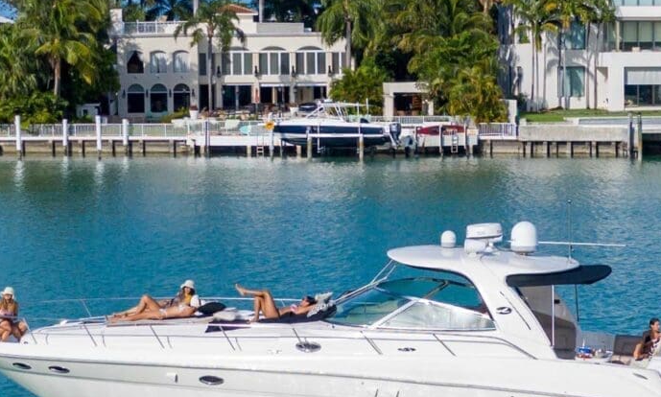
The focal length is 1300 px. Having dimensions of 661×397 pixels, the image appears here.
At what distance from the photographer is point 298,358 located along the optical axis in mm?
16562

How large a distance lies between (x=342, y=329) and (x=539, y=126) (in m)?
54.8

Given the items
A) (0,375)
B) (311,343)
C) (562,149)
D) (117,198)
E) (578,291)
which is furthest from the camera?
(562,149)

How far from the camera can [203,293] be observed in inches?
1187

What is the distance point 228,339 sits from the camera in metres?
17.0

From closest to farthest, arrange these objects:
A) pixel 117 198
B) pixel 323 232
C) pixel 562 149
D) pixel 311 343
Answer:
pixel 311 343, pixel 323 232, pixel 117 198, pixel 562 149

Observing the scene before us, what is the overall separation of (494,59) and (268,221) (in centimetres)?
3659

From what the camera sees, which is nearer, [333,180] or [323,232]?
[323,232]

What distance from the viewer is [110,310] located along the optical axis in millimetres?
27320

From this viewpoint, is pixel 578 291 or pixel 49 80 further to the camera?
pixel 49 80

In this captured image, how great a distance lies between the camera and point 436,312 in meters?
17.2

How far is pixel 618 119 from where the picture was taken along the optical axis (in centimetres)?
7294

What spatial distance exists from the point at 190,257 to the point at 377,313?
1937cm

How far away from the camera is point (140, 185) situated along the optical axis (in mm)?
57888

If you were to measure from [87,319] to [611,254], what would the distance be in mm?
19896

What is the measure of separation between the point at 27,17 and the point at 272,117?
16.3 m

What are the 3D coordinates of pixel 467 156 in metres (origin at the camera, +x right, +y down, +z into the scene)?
(7.52, -2.29, 71.09)

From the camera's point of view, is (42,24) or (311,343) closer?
(311,343)

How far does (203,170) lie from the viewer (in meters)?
66.2

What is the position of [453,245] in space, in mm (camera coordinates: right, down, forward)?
(1738, 658, 18360)

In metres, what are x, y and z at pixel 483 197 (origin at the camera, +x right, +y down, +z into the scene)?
(5.96, -0.06, 50.67)

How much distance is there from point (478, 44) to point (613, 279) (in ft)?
158

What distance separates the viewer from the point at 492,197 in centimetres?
5066
